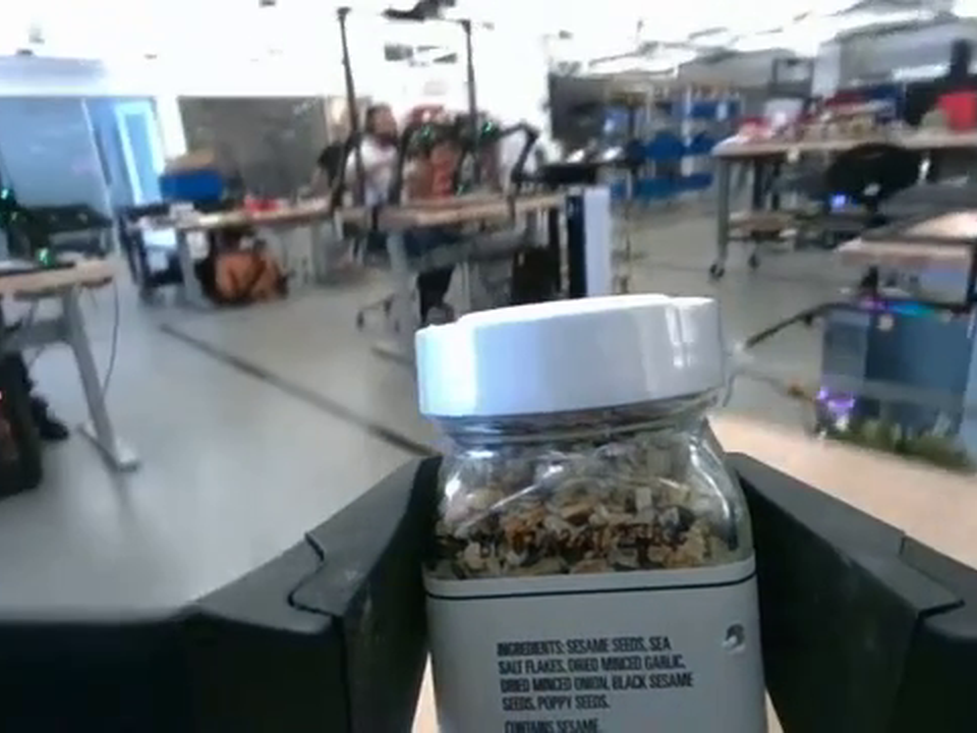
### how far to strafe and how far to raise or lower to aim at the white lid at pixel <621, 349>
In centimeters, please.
The sideways and vertical offset from the gripper's axis to the white lid at pixel <621, 349> is 0.3 centimeters to the right and 3.0 centimeters up.

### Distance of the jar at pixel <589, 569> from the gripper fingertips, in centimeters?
The distance from the fingertips to the jar at pixel <589, 569> is 2.9 centimeters.

